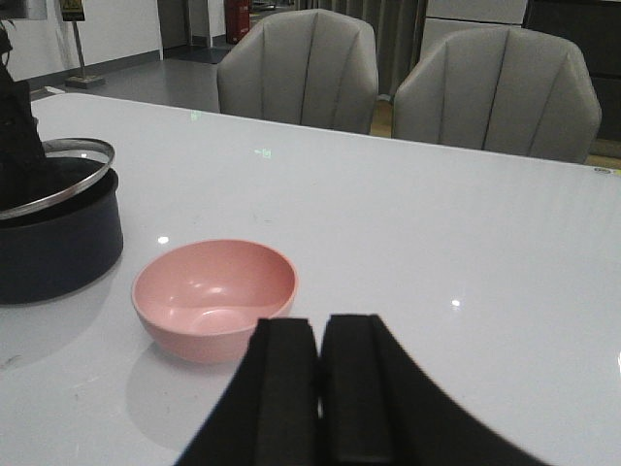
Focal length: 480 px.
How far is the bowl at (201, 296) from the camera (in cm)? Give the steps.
Physical size ≈ 13.0 cm
Opposite edges: (158, 344), (265, 245)
Size in the image = √((265 - 158)² + (344 - 245)²) = 146 px
Distance = focal length × physical size / size in the image = 480 × 13.0 / 146 = 42.7 cm
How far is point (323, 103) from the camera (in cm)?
135.3
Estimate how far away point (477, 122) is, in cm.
121.7
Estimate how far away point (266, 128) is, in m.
0.937
